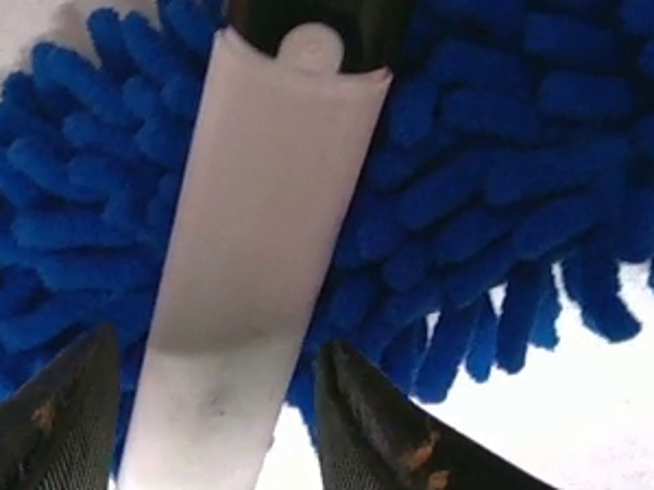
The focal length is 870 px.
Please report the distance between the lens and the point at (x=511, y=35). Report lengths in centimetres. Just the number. 13.9
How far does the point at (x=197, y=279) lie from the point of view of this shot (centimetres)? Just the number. 14.5
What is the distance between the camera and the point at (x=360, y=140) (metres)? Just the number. 0.138
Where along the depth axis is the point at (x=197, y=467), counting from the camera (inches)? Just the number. 6.5
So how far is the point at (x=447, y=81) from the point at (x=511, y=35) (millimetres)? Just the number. 12
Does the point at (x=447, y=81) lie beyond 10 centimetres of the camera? Yes.
